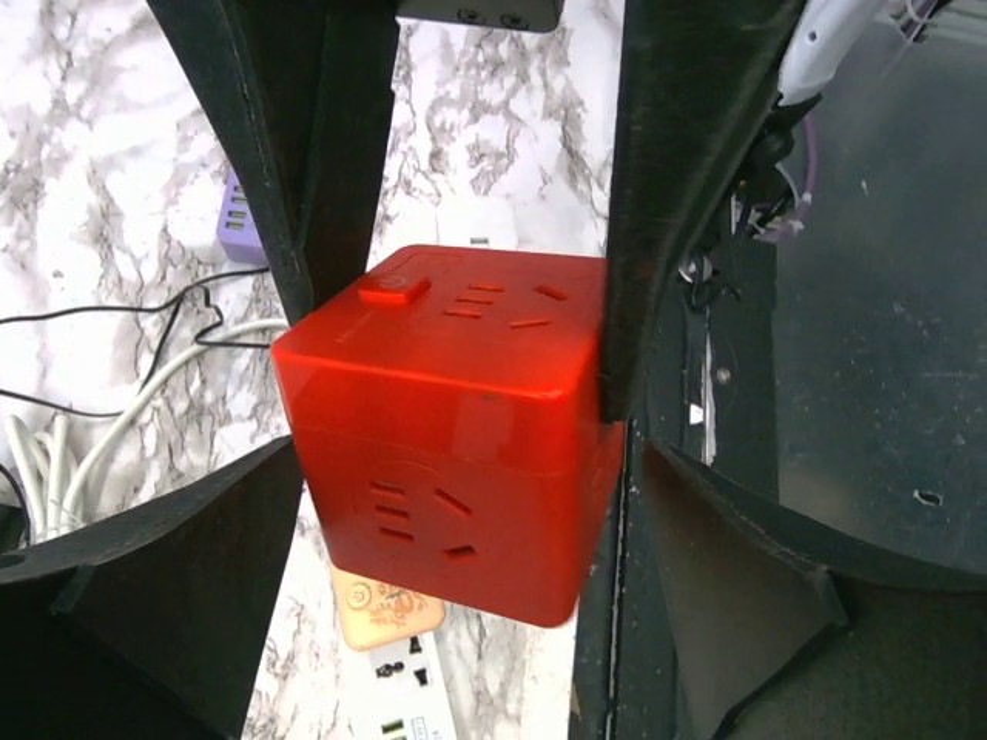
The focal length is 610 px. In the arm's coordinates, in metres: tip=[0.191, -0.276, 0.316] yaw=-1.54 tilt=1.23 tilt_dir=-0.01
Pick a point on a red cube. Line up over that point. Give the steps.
Red cube: pixel (460, 458)
Going straight down, the gripper lands at: (471, 453)
Gap right in the image ≈ -0.005 m
Gap up in the image ≈ -0.010 m
Image right, in the arm's axes = (cos(yaw), sin(yaw)) = (cos(-1.54), sin(-1.54)) = (0.031, -1.000)
Image up, in the arm's axes = (-sin(yaw), cos(yaw)) = (1.000, 0.031)
Move = gap right × image right + gap up × image up = -0.005 × (0.031, -1.000) + (-0.010) × (1.000, 0.031) = (-0.010, 0.005) m
Target = tip + move = (0.191, -0.276) + (-0.010, 0.005) = (0.181, -0.271) m
Distance to move = √((-0.010)² + 0.005²) = 0.011 m
Lined up before moving (within 0.02 m)? 0.011 < 0.02, so yes
